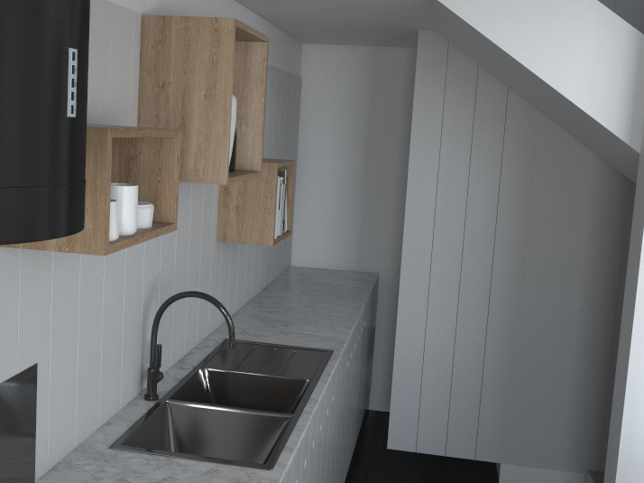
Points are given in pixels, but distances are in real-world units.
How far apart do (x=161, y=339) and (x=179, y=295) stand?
1.13 ft

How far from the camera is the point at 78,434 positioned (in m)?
2.14

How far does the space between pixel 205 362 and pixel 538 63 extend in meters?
1.64

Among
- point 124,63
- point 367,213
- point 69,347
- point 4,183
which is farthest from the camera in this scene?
point 367,213

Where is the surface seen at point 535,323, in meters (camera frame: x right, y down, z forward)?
(1.07, 0.41, 4.08)

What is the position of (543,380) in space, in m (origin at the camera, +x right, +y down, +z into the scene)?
(1.12, 0.70, 4.11)

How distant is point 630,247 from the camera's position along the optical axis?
9.65 feet

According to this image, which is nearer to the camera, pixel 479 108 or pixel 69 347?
pixel 69 347

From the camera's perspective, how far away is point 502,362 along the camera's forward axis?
413 cm

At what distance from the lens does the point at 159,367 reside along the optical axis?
2585mm

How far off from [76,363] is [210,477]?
46cm

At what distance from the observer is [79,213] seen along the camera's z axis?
1104mm

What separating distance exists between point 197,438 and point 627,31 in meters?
2.04

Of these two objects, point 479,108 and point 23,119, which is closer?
point 23,119

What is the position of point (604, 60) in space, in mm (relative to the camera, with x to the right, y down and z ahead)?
(1010, -647, 2883)

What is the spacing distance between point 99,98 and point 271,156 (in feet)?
7.20

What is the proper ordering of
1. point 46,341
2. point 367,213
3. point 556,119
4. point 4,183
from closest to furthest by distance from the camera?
1. point 4,183
2. point 46,341
3. point 556,119
4. point 367,213

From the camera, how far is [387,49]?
486cm

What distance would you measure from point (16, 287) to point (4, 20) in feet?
3.12

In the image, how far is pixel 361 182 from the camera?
16.4 feet

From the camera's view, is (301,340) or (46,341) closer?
(46,341)

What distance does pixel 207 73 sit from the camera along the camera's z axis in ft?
7.58

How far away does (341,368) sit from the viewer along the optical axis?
10.7 feet
